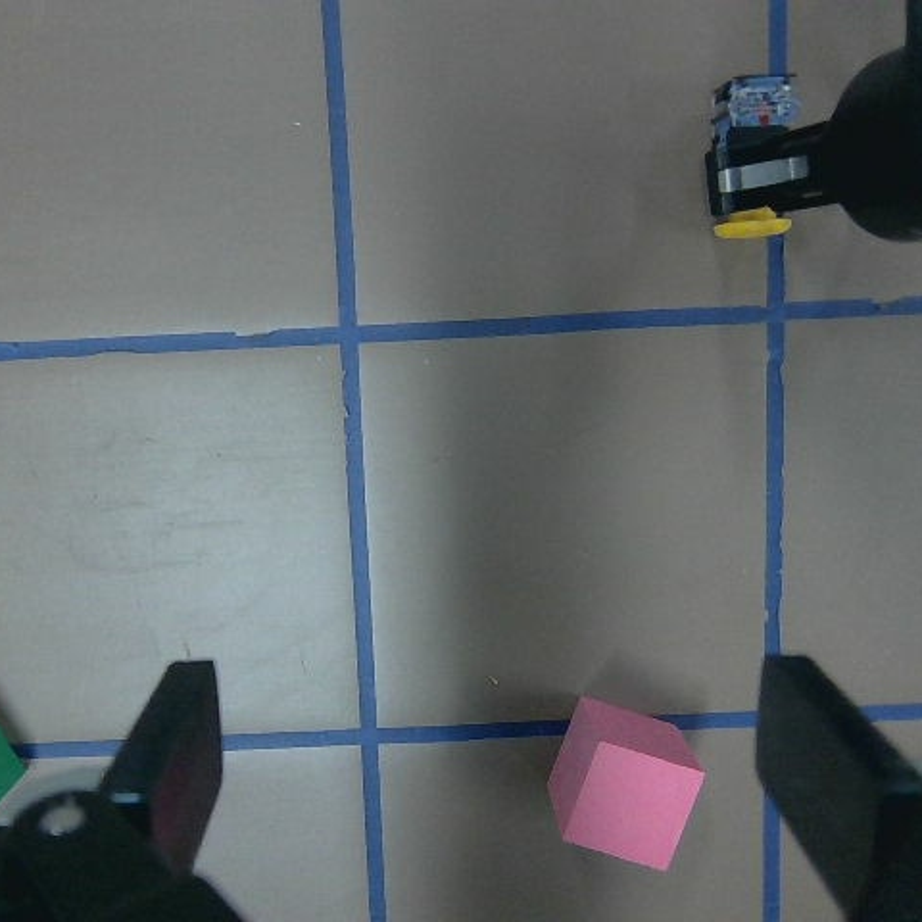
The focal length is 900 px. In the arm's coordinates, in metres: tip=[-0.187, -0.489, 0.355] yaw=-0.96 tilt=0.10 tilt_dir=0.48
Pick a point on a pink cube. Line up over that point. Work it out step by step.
Pink cube: at (627, 778)
Spot straight below the gripper: (449, 460)
Error right in the picture ~ 0.090 m
Error up in the picture ~ -0.162 m
Picture right, in the arm's axes = (cos(yaw), sin(yaw)) = (cos(-0.96), sin(-0.96)) = (0.574, -0.819)
Picture up, in the arm's axes = (-sin(yaw), cos(yaw)) = (0.819, 0.574)
Move = error right * picture right + error up * picture up = 0.090 * (0.574, -0.819) + (-0.162) * (0.819, 0.574) = (-0.081, -0.167) m
Goal = tip + move = (-0.187, -0.489) + (-0.081, -0.167) = (-0.268, -0.656) m
Distance to move = sqrt((-0.081)**2 + (-0.167)**2) = 0.186 m
Lined up to begin with (within 0.02 m)? 0.186 >= 0.02, so no
